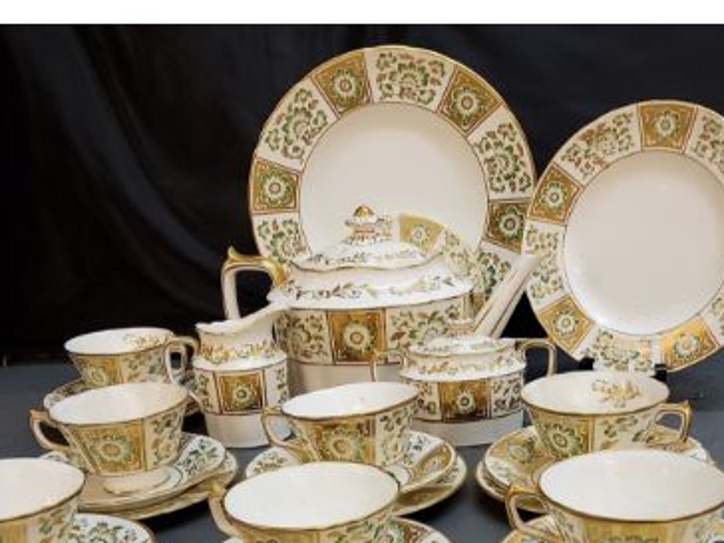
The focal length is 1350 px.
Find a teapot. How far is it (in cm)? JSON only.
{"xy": [366, 301], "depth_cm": 97.2}
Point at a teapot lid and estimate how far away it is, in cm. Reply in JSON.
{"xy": [364, 247], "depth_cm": 99.7}
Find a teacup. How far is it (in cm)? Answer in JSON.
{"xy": [629, 520], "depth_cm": 68.1}
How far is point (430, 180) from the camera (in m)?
1.133
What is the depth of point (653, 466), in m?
0.752
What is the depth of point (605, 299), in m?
1.069
